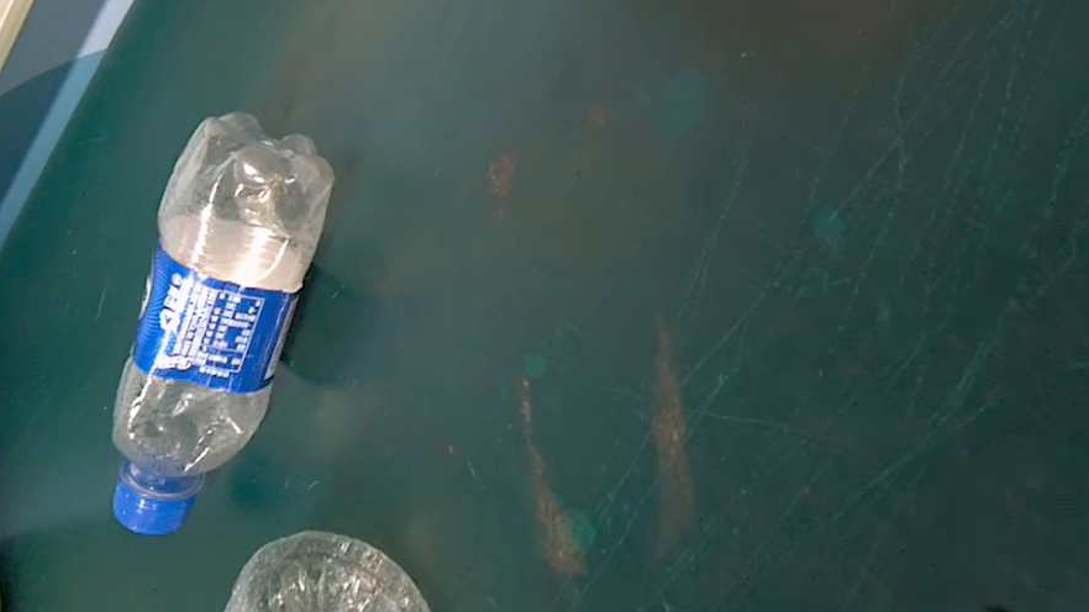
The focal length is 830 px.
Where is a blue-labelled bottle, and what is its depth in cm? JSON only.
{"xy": [246, 194], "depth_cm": 29.5}
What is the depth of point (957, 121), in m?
0.187
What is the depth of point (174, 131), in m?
0.438
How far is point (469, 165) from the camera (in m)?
0.288
